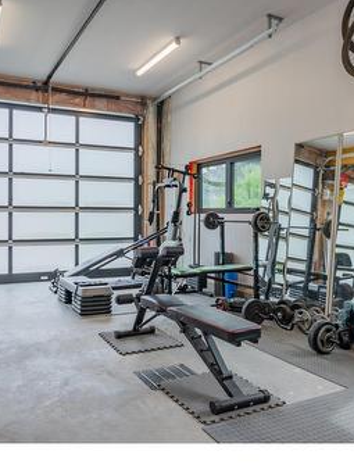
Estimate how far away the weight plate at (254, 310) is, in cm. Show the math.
Opposite edges: (256, 298), (256, 323)
Actual size ≈ 26.9 cm
Size in pixels = 323 - 298 = 25 px
Focal length ≈ 390 px
Distance from the camera = focal length × actual size / size in pixels = 390 × 26.9 / 25 = 419.6 cm
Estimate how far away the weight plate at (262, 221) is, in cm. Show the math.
Opposite edges: (260, 210), (260, 233)
Actual size ≈ 27.6 cm
Size in pixels = 233 - 210 = 23 px
Distance from the camera = focal length × actual size / size in pixels = 390 × 27.6 / 23 = 468.0 cm
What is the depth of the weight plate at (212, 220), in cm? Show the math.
Opposite edges: (203, 220), (224, 220)
Actual size ≈ 28.1 cm
Size in pixels = 224 - 203 = 21 px
Distance from the camera = focal length × actual size / size in pixels = 390 × 28.1 / 21 = 521.9 cm
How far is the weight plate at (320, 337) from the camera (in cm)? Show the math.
Opposite edges: (322, 319), (322, 354)
Actual size ≈ 30.9 cm
Size in pixels = 354 - 319 = 35 px
Distance from the camera = focal length × actual size / size in pixels = 390 × 30.9 / 35 = 344.3 cm
